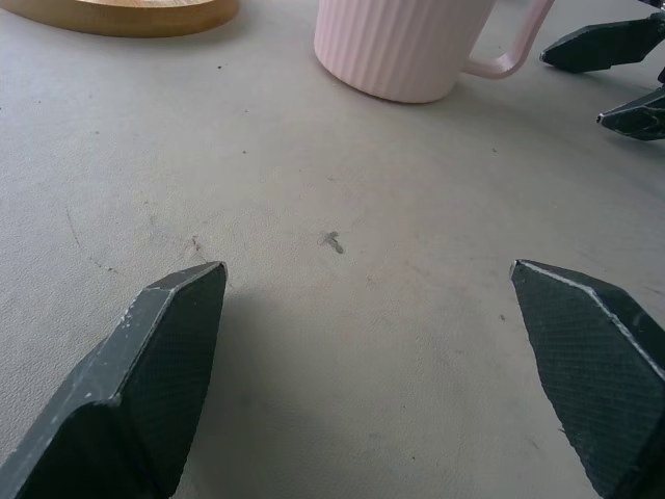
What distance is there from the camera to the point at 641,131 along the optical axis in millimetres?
213

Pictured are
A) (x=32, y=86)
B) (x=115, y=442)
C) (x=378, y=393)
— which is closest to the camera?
(x=115, y=442)

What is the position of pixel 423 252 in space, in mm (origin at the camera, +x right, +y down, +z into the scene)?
(29, 0, 134)

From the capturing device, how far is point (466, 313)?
0.12 meters

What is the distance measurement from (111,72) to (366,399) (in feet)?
0.53

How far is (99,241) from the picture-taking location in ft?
0.36

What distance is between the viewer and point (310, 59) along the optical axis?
0.683ft

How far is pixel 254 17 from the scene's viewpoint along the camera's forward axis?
226mm

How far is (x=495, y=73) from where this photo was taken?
0.648ft

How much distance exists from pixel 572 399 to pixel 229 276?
85 millimetres

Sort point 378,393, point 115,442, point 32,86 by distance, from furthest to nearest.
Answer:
point 32,86 → point 378,393 → point 115,442

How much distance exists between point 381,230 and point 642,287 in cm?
9.8

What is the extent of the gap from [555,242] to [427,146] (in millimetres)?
65

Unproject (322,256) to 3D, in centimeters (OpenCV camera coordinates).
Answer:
(-0.3, 0.1, 12.4)

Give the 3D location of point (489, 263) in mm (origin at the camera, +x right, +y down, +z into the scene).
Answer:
(52, 4, 136)

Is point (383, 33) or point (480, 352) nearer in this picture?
point (480, 352)

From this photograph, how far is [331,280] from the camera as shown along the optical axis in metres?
0.12

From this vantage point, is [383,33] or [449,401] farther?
[383,33]

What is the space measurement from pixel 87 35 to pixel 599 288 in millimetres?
213

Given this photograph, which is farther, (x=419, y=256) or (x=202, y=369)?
(x=419, y=256)

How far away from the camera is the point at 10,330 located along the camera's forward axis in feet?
0.29

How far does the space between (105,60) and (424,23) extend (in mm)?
133

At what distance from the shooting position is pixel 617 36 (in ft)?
0.84
